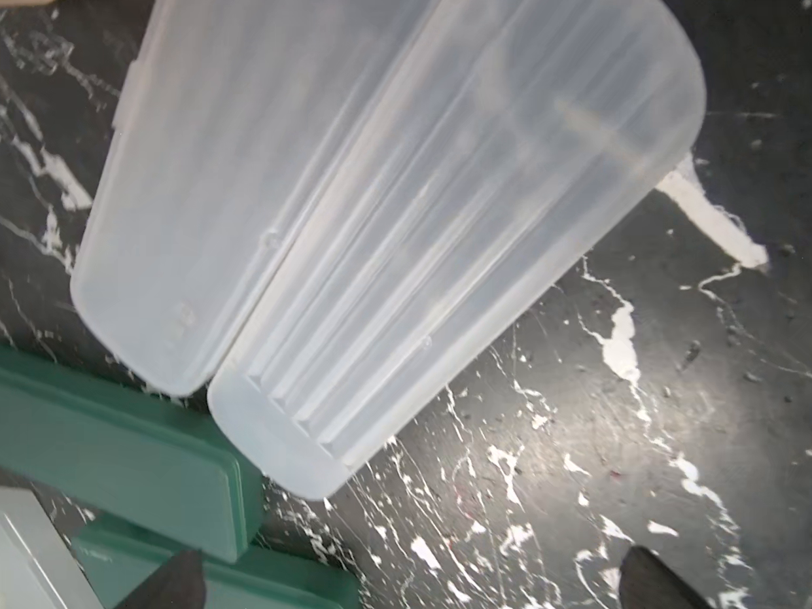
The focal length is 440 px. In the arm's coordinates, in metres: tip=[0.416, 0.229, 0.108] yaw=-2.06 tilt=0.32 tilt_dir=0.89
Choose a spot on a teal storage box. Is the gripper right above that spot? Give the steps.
Teal storage box: at (120, 449)
Spot straight below the gripper: (489, 362)
Error right in the picture ≈ -0.178 m
Error up in the picture ≈ -0.063 m
Picture right, in the arm's axes = (cos(yaw), sin(yaw)) = (cos(-2.06), sin(-2.06)) = (-0.470, -0.883)
Picture up, in the arm's axes = (-sin(yaw), cos(yaw)) = (0.883, -0.470)
Move = error right × picture right + error up × picture up = -0.178 × (-0.470, -0.883) + (-0.063) × (0.883, -0.470) = (0.028, 0.187) m
New position = tip + move = (0.416, 0.229) + (0.028, 0.187) = (0.444, 0.416) m
Length of the move = √(0.028² + 0.187²) = 0.189 m
Lined up (within 0.02 m)? 0.189 ≥ 0.02, so no
